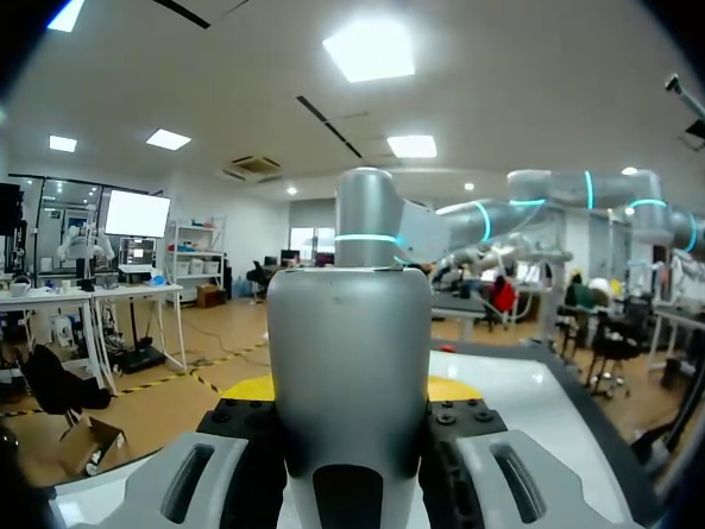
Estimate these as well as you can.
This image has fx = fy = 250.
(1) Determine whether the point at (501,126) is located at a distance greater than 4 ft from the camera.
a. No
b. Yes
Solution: b
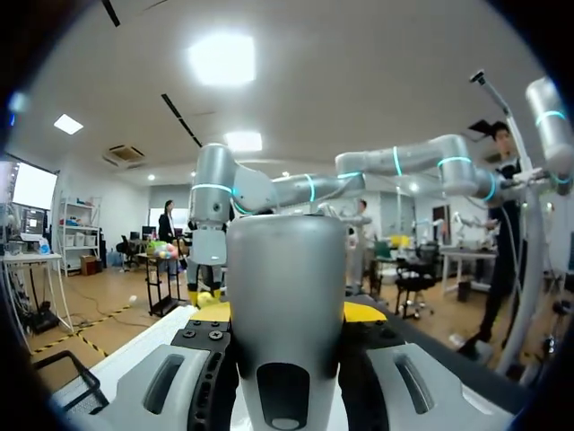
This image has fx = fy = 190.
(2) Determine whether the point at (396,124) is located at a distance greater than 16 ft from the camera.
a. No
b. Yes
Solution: a
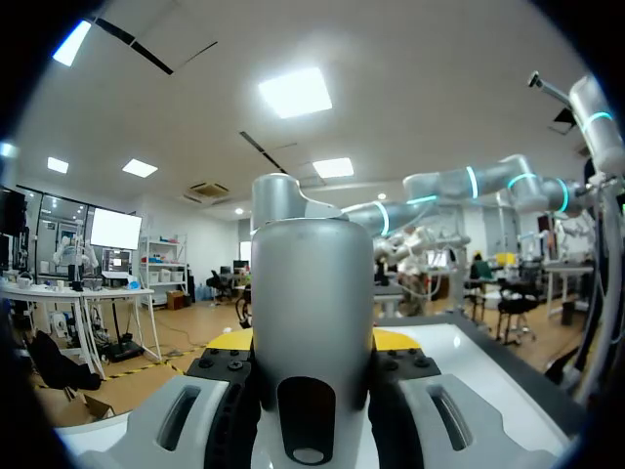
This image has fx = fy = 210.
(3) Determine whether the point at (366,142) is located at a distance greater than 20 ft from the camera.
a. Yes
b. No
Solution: b
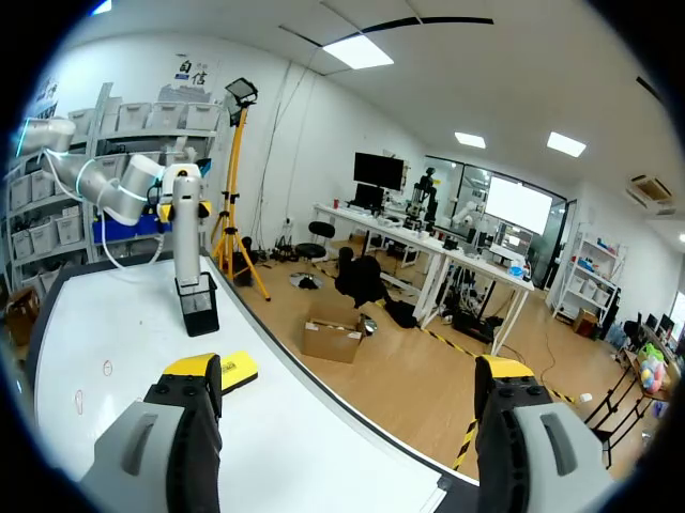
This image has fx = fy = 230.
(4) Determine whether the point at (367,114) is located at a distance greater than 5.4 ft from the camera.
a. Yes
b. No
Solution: a
